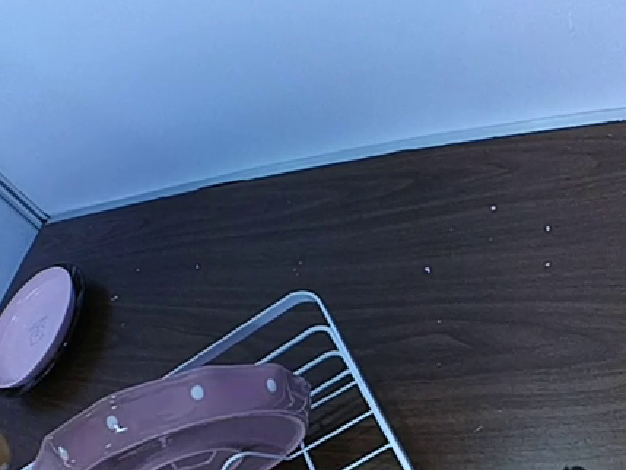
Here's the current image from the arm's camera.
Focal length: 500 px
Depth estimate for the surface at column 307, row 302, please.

approximately 18.5 in

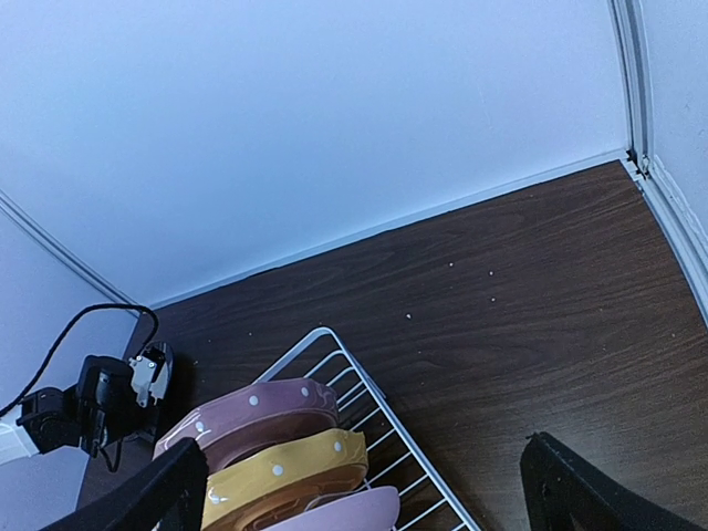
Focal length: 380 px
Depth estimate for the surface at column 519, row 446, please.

approximately 11.6 in

